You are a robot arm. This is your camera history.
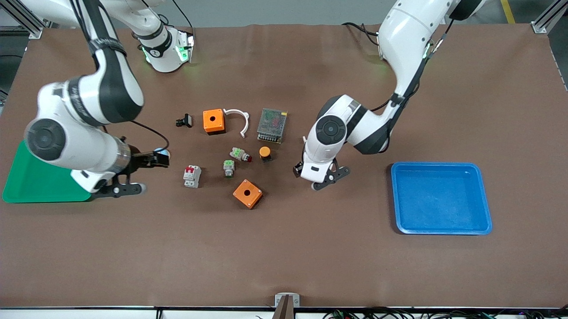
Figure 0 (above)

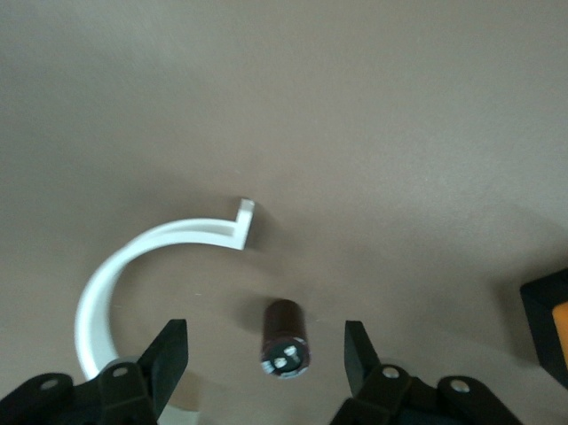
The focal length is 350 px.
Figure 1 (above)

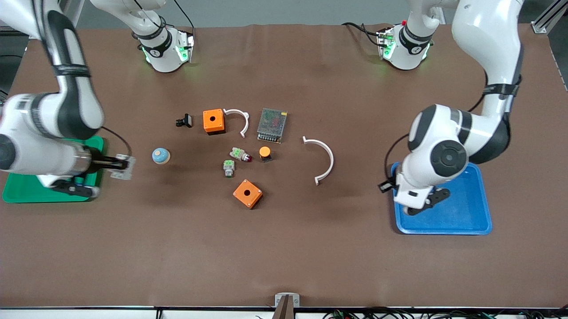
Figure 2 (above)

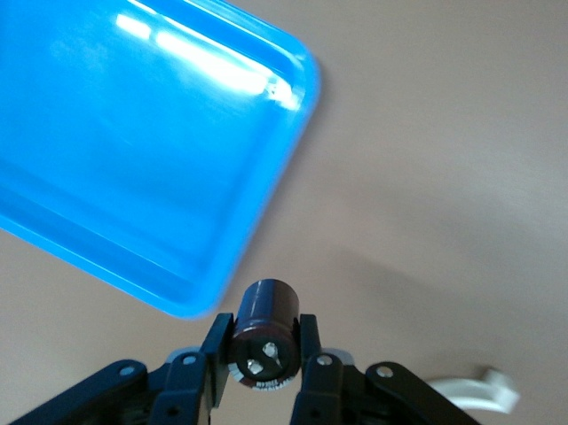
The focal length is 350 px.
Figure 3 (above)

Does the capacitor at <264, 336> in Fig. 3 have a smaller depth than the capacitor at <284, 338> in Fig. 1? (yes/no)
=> Yes
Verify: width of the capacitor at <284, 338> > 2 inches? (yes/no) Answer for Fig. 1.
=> No
